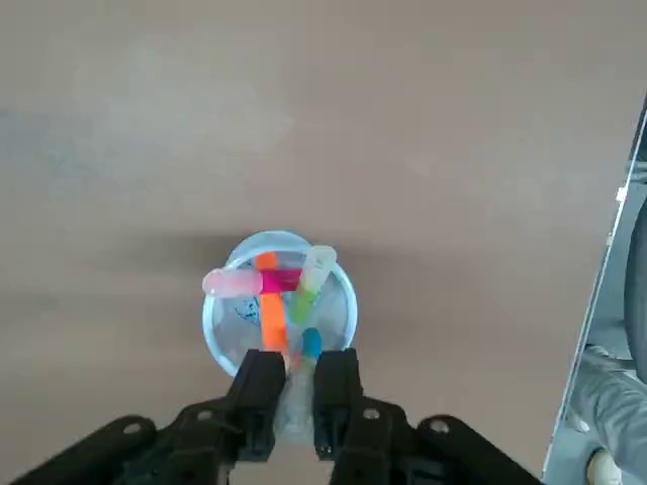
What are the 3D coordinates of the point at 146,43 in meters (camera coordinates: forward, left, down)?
(0.278, 0.129, -0.146)

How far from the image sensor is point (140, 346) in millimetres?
309

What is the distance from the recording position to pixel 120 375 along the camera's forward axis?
310mm

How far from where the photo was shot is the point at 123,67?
0.278m

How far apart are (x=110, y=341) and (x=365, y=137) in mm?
259

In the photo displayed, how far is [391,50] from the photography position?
310 mm

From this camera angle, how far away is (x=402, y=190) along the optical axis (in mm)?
330

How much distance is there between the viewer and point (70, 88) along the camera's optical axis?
273 millimetres

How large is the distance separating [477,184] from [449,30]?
128mm

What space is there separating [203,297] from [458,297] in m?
0.222

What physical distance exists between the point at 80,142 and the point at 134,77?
0.062 metres

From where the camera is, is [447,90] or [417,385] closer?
[447,90]

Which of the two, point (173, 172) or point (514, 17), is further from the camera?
point (514, 17)

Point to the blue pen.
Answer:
[310, 347]

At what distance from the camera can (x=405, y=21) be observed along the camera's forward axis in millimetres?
309

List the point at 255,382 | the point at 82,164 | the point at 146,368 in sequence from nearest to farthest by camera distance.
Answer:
1. the point at 255,382
2. the point at 82,164
3. the point at 146,368

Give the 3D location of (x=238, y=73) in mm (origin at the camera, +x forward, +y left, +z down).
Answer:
(292, 66, -130)

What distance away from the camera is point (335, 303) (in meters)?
0.245
